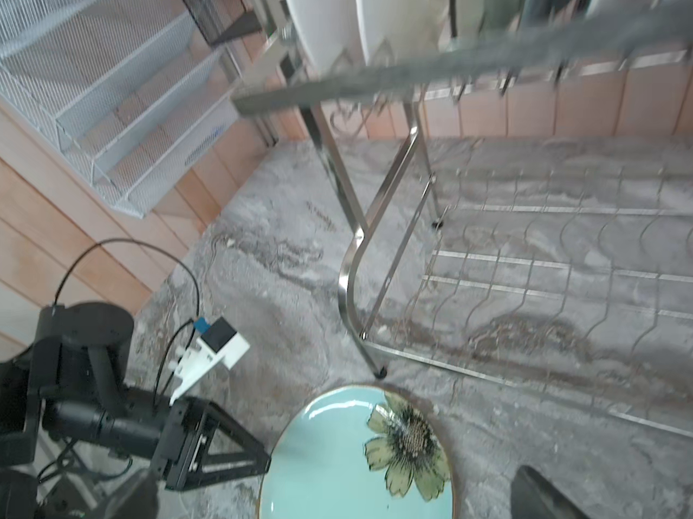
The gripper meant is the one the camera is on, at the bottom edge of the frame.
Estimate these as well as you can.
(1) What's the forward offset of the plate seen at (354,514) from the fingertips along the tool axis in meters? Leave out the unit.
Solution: 0.164
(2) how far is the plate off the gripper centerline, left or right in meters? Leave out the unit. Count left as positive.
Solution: -0.016
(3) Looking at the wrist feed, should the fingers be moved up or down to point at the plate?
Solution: down
